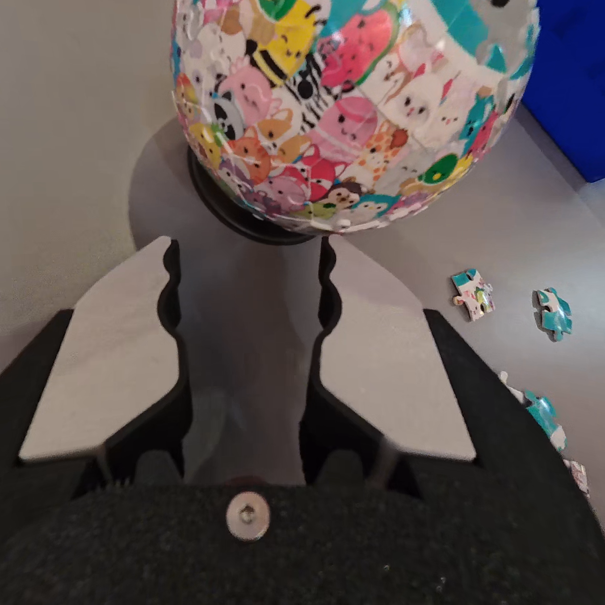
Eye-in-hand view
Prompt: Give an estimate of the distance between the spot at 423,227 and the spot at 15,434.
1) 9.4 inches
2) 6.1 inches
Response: 1

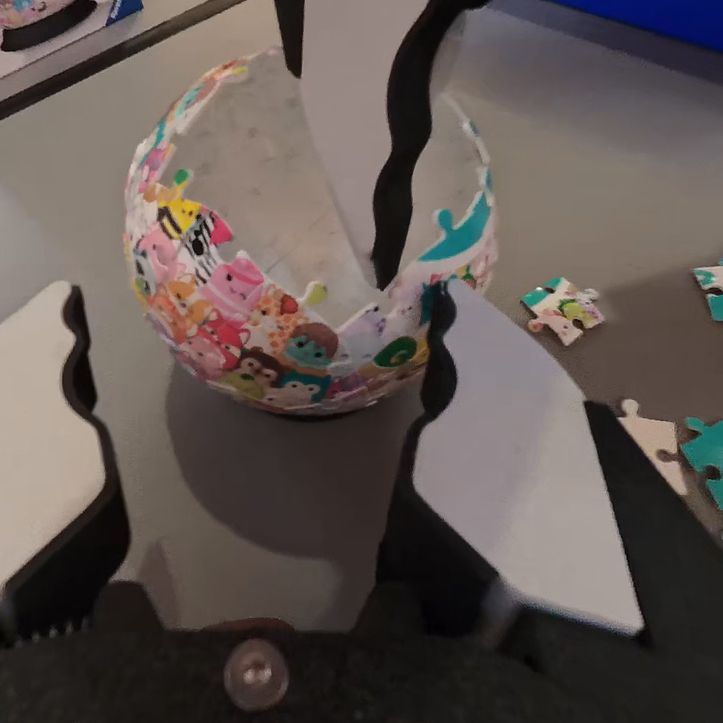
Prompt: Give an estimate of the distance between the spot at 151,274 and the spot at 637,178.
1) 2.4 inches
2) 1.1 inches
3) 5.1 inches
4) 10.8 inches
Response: 4

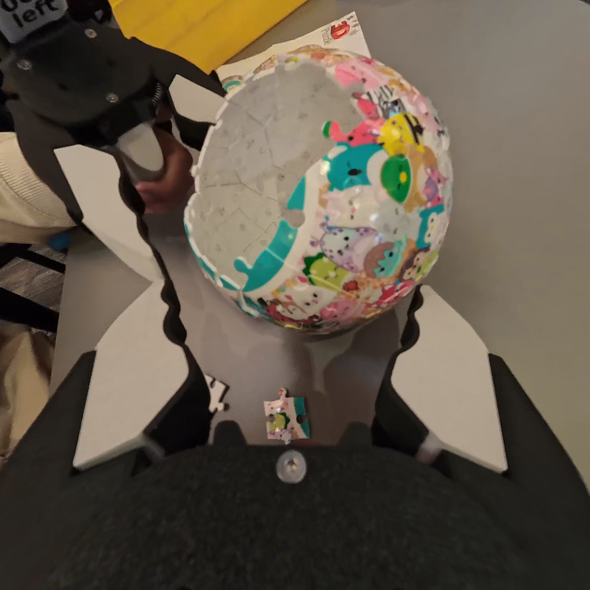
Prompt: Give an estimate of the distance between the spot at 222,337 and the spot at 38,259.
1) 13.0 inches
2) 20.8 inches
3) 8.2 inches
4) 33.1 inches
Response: 4

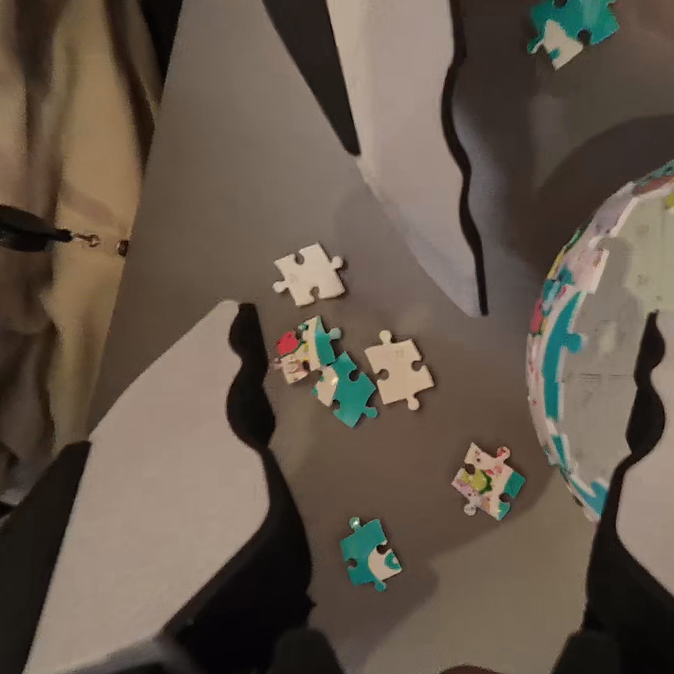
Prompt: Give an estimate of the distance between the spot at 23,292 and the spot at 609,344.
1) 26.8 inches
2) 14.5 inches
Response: 2

